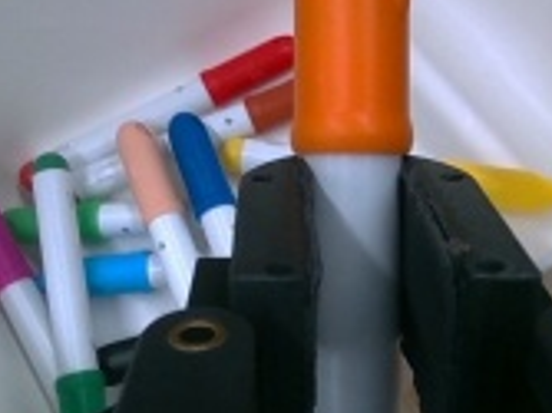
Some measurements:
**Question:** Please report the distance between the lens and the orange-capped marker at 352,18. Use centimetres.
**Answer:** 9.5cm.

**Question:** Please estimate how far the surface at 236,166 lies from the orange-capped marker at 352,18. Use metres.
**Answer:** 0.201m.

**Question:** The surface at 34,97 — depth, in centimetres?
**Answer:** 29.1cm.

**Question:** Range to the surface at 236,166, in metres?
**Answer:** 0.294m.

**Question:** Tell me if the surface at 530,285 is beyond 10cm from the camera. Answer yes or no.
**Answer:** No.

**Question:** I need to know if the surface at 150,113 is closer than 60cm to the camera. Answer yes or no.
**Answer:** Yes.

